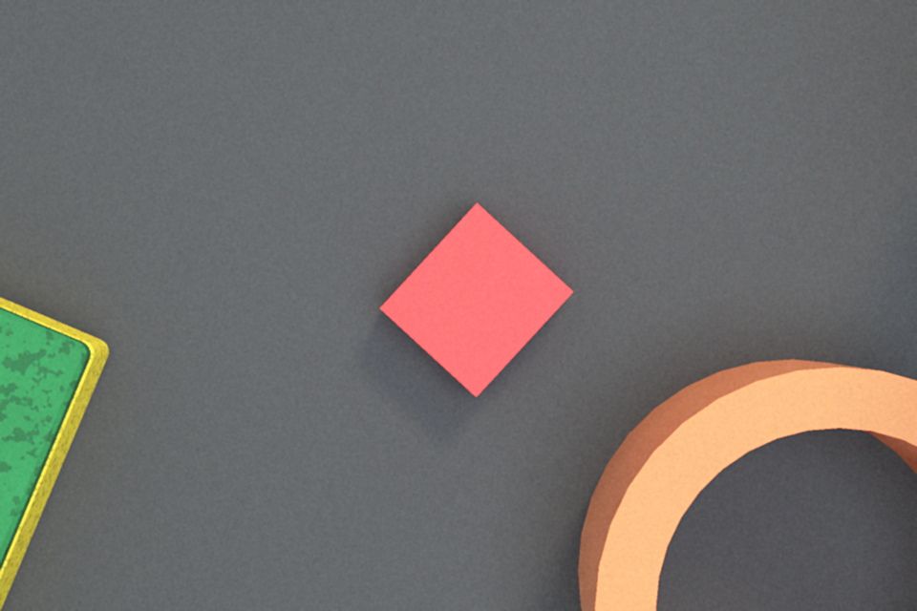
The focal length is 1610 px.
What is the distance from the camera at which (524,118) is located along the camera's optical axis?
383mm

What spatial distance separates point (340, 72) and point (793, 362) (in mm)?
126

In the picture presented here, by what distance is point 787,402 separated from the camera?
1.099 feet

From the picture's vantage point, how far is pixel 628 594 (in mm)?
335

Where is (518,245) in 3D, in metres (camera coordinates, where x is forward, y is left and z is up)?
(0.367, -0.014, 0.014)

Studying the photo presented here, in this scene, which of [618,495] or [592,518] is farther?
[592,518]

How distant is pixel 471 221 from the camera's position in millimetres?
367

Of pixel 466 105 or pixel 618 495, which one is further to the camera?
pixel 466 105

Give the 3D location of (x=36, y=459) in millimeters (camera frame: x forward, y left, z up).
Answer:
(358, 94, -34)

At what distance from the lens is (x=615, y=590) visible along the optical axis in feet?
1.10

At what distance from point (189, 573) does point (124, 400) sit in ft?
0.14

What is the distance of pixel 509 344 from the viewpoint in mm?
367

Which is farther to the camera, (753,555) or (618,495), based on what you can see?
(753,555)

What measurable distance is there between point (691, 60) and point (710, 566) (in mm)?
121

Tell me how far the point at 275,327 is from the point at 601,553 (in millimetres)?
98

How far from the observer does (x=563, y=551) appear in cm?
38.3

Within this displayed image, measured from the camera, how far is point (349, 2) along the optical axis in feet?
1.26
